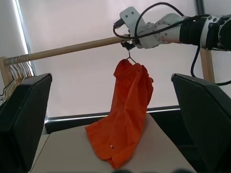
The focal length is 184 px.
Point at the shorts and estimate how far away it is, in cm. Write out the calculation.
Position in the image: (125, 116)
Edges: (100, 159), (145, 69)
Size in pixels = sqrt((145 - 100)**2 + (159 - 69)**2) = 101 px
True size ~ 29.2 cm
Distance from the camera = focal length * true size / size in pixels = 184 * 29.2 / 101 = 53.2 cm
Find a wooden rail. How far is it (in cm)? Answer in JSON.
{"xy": [71, 47], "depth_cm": 70.4}
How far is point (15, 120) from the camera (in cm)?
6.3
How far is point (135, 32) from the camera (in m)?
0.472
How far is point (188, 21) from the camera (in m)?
0.377
